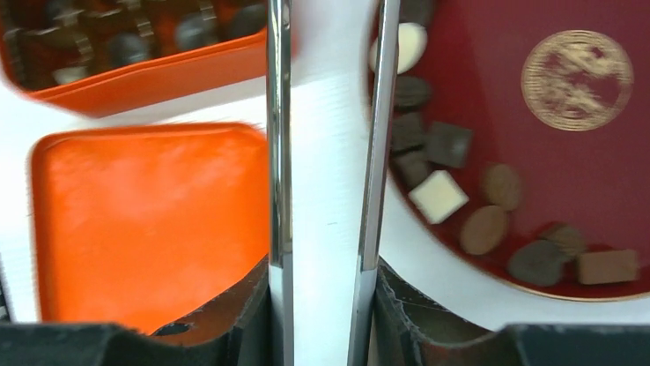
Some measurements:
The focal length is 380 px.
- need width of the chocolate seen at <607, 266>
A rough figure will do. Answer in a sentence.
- The chocolate seen at <607, 266> is roughly 22 mm across.
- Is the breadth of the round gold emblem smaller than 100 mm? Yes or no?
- yes
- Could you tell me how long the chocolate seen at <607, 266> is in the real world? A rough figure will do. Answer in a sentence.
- From one end to the other, the chocolate seen at <607, 266> is roughly 40 mm.
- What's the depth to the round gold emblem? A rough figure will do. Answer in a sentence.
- The depth of the round gold emblem is 265 mm.
